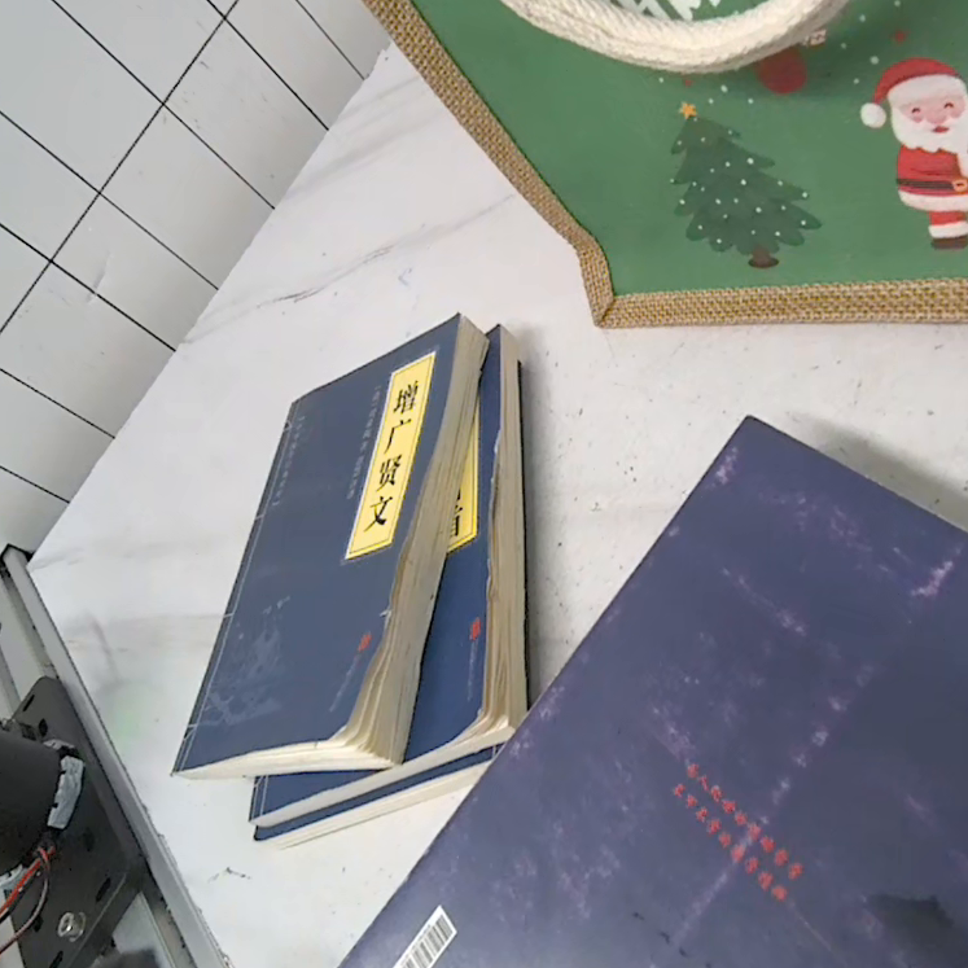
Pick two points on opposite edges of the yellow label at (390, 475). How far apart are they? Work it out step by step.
Physical span ≈ 9.0 cm
Edges: (372, 551), (421, 356)
Apparent span = sqrt((421 - 372)^2 + (551 - 356)^2) = 201 px
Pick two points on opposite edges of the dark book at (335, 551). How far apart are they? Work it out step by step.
Physical span ≈ 18.5 cm
Edges: (286, 772), (378, 358)
Apparent span = sqrt((378 - 286)^2 + (772 - 358)^2) = 424 px
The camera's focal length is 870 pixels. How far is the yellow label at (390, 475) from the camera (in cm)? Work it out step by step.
Distance from the camera = focal length * physical span / apparent span = 870 * 9.0 / 201 = 39.0 cm
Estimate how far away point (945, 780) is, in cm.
20.0
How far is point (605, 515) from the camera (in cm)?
34.0
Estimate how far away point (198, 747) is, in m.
0.36
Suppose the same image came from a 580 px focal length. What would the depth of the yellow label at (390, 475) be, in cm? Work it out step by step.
Distance from the camera = focal length * physical span / apparent span = 580 * 9.0 / 201 = 26.0 cm
